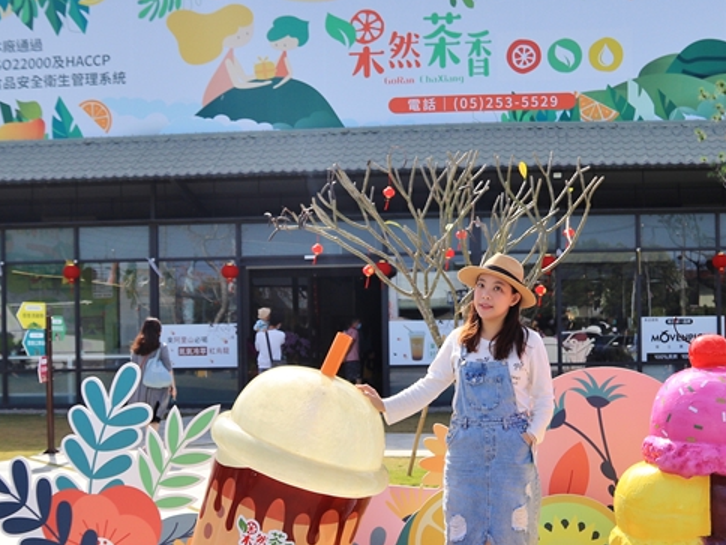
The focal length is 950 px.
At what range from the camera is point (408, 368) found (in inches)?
624

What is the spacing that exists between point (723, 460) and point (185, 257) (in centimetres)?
1375

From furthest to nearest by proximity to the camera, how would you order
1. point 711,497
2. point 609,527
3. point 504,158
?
point 504,158 → point 609,527 → point 711,497

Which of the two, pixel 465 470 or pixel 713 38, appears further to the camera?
pixel 713 38

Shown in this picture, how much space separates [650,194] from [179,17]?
8849 mm

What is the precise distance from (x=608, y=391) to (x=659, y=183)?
38.0 ft

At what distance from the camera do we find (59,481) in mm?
4729

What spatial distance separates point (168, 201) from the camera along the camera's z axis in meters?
17.0

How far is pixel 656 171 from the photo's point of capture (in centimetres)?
1528

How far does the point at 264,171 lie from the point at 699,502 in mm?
12326

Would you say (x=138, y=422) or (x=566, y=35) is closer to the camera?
(x=138, y=422)

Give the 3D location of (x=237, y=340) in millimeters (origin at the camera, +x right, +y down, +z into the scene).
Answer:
(-2065, 1149, 16214)

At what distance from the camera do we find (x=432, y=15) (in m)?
16.9

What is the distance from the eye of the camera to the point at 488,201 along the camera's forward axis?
1630 centimetres

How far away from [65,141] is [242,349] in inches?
198

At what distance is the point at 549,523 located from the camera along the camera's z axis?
4484 mm

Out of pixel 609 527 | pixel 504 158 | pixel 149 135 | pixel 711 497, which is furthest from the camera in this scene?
pixel 149 135

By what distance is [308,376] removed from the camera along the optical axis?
386 centimetres

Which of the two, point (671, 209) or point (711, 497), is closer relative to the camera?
point (711, 497)

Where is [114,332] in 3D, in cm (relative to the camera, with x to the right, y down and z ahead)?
(-419, 105, 1679)

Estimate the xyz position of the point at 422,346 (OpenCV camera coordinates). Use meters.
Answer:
(0.99, 1.23, 15.73)

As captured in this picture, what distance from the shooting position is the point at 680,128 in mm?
15556

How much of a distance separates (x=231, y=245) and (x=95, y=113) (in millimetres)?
3796
